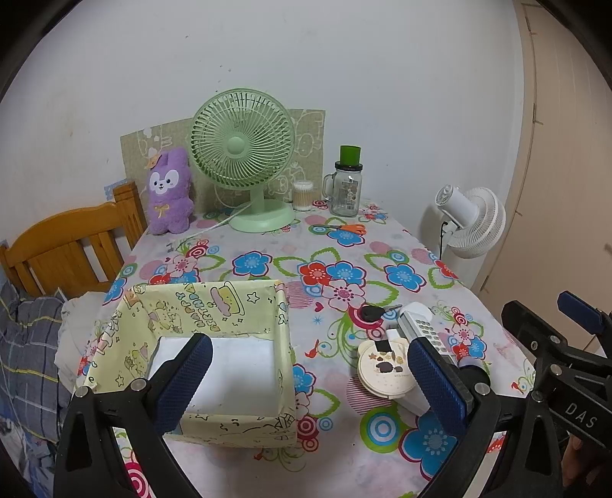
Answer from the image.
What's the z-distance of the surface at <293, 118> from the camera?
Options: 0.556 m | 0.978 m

0.556 m

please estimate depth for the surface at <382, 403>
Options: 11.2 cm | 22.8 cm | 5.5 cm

22.8 cm

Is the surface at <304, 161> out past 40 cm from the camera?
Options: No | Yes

Yes

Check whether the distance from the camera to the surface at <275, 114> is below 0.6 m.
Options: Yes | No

Yes

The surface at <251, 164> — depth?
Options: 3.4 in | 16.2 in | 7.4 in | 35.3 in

16.2 in

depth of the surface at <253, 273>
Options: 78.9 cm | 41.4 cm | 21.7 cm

41.4 cm

